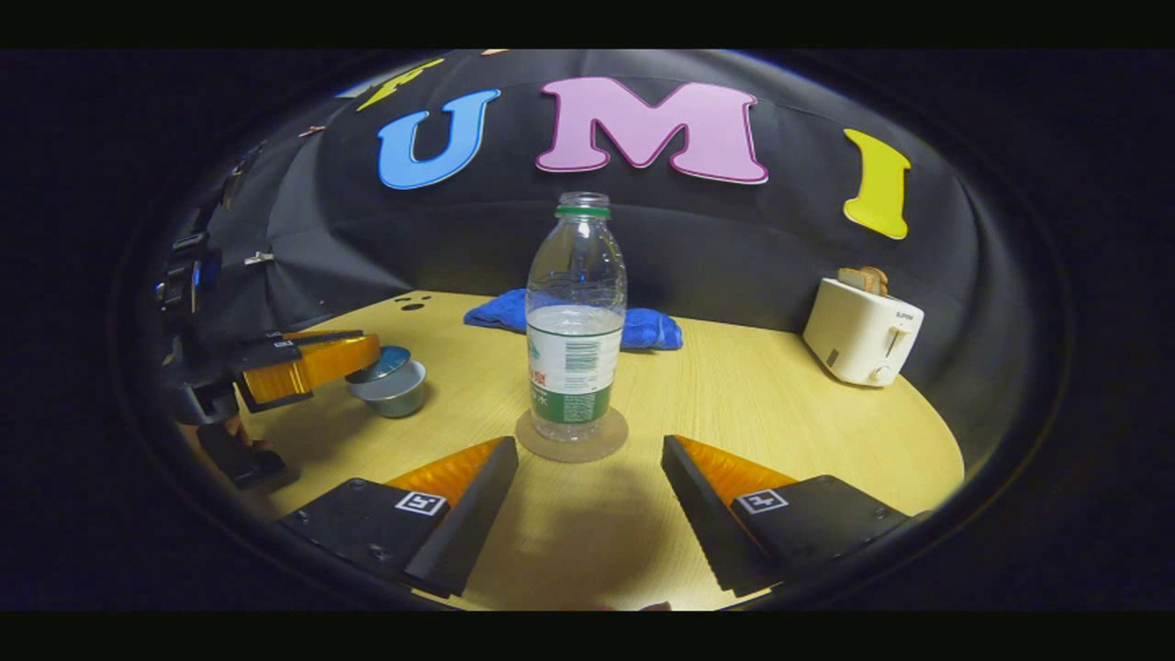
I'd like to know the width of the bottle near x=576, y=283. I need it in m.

Approx. 0.062 meters

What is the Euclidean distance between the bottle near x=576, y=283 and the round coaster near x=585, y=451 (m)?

Approx. 0.147 meters

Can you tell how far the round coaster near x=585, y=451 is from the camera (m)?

Approx. 0.212 meters

